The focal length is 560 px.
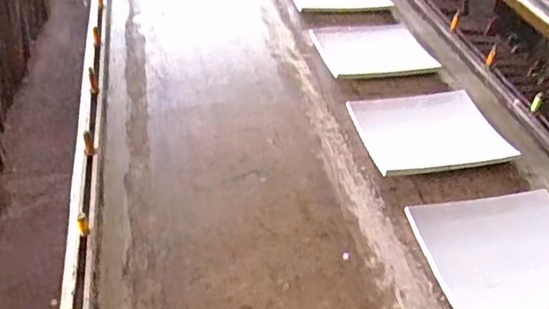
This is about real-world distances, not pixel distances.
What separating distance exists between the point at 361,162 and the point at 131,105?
18.39 inches

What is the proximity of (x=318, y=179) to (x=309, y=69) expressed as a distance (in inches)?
14.12

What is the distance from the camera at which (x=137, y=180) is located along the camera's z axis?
959 mm

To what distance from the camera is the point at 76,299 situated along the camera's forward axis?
749 mm

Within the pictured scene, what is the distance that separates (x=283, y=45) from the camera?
1318mm

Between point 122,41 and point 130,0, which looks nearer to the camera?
point 122,41

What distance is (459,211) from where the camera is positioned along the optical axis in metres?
0.935

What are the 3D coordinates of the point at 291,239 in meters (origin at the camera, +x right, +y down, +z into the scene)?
(0.026, 0.134, 0.881)

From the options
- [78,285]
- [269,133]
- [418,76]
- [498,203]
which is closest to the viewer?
[78,285]

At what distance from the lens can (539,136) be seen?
1.061 m

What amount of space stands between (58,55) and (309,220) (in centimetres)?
217.9

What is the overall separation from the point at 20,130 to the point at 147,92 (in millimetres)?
1303

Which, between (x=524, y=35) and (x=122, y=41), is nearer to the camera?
(x=122, y=41)

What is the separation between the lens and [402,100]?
1.114 m

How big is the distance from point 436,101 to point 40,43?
2152 mm

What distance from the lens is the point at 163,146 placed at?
40.35 inches

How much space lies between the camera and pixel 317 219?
91.6cm

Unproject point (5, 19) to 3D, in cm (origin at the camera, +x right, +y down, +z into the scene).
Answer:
(-106.7, -53.7, 222.5)

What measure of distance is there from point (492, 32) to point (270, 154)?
5.345 feet

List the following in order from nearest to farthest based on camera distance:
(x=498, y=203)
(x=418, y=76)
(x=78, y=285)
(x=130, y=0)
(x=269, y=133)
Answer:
(x=78, y=285)
(x=498, y=203)
(x=269, y=133)
(x=418, y=76)
(x=130, y=0)

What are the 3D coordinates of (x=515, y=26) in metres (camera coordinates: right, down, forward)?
(0.926, -0.492, 2.108)

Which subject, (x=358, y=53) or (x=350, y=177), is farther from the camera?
(x=358, y=53)

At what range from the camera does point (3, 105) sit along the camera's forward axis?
86.73 inches
